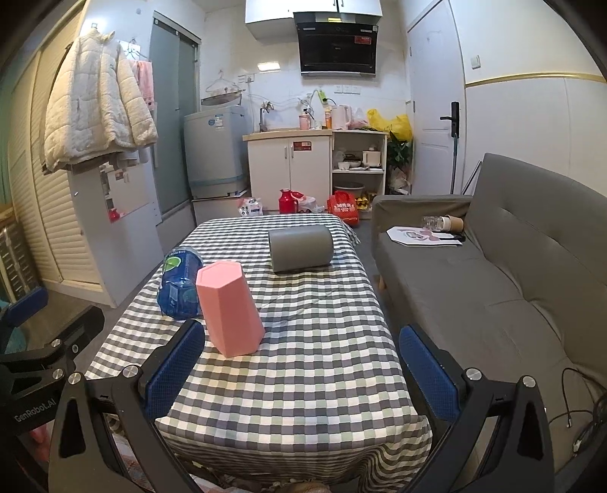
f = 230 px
- Would you say the spot at pixel [355, 293] lies more than 0.1m from where the camera is?
- yes
- Depth of the spot at pixel [322, 415] from the viewer?
- Its depth is about 0.175m.
- Please tell me the depth of the spot at pixel [326, 57] as seen from the camera.
- That's 1.607m.
- how much farther is the spot at pixel [391, 259] compared to the spot at pixel [337, 442]
- Close to 0.696m.
- What's farther from the viewpoint: the spot at pixel [459, 167] or the spot at pixel [330, 151]?
- The spot at pixel [330, 151] is the farther one.
- Please compute the straight-line distance between the spot at pixel [391, 259] and the spot at pixel [326, 57].
- Best guess: 2.017m.
